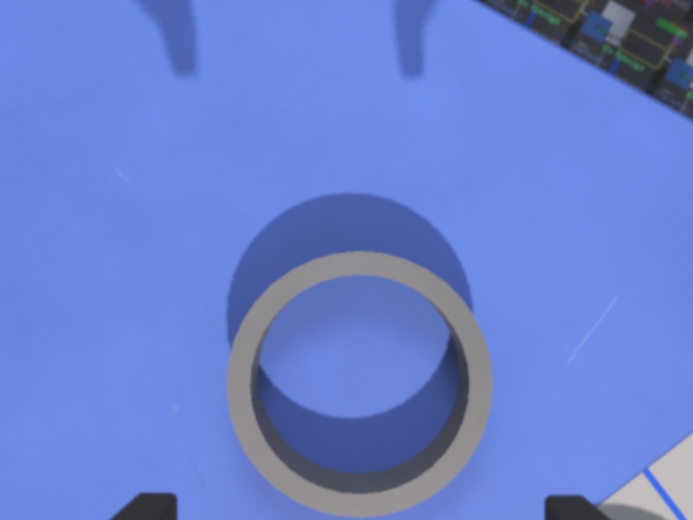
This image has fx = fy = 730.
Q1. Pixel (592,32) and pixel (659,161): which of them is farther from the lens? Reply in plain English.
A1. Pixel (592,32), I'd say.

Q2. Distance of pixel (267,306) relative to pixel (487,387), in m? Reply in plain English.
A2. 0.081 m

Q3. Range to pixel (195,19), in m? Reply in plain English.
A3. Around 0.274 m.

Q4. Say how far pixel (657,423) is from pixel (615,447). Report lengths in m. Reply in plain English.
A4. Somewhere around 0.018 m.

Q5. Can you estimate how far pixel (195,19) is from pixel (659,161), in m? Reply in plain English.
A5. About 0.184 m.

Q6. How much distance separates the camera from pixel (657,423), in m? Reply in plain English.
A6. Its depth is about 0.275 m.

Q7. If I'm looking through this camera, how far away is pixel (487,387), in m? Reply in plain English.
A7. It's roughly 0.251 m from the lens.

Q8. Pixel (267,306) — depth, in m? Reply in plain English.
A8. About 0.251 m from the camera.

